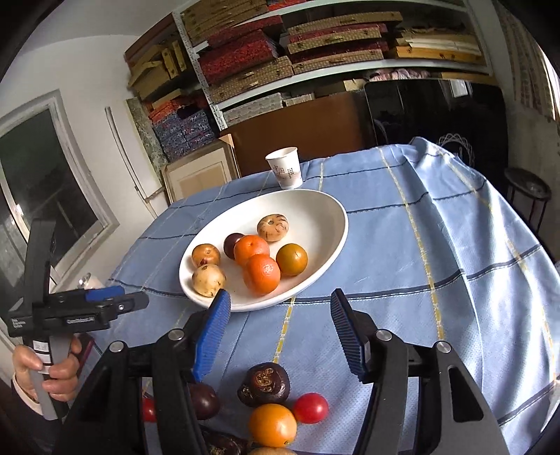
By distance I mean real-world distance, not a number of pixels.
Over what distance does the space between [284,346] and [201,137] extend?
1.559 m

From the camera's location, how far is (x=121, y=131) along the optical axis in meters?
1.094

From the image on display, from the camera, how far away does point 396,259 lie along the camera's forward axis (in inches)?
9.09

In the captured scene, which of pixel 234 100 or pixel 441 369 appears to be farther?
pixel 234 100

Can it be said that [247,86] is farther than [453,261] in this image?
Yes

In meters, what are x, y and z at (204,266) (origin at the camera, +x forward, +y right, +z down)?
(0.263, -0.099, 0.035)

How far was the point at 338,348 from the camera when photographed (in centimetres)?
17.6

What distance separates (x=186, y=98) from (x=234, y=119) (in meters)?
0.610

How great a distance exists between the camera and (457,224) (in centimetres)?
22.7

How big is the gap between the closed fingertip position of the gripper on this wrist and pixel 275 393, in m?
0.089

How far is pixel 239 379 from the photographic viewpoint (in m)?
0.175

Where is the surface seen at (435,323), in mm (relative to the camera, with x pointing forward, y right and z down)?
(152, 144, 79)

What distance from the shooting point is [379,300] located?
0.199m

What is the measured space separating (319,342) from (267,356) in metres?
0.053

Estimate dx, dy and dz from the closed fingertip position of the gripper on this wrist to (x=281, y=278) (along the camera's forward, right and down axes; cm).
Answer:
(12.6, -0.1, 1.1)

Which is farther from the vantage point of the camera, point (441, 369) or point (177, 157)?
point (177, 157)

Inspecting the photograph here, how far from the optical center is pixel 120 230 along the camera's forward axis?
1.167 m

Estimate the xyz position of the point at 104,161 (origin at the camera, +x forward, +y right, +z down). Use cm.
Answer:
(102.1, -119.7, -52.7)

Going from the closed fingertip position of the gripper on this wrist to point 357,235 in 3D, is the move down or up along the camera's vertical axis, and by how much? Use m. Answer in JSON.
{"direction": "up", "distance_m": 0.041}

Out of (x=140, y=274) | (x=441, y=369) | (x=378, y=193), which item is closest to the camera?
(x=441, y=369)

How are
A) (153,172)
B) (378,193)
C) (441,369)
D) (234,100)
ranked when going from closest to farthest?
(441,369) → (378,193) → (234,100) → (153,172)

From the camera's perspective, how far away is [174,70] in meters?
1.048

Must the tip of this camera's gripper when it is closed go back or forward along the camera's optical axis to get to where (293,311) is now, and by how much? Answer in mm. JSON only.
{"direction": "forward", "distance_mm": 96}

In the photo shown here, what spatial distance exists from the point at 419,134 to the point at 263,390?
1.261 m

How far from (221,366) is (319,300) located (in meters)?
0.129

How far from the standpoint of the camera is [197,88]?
51.66 inches

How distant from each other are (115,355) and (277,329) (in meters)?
0.179
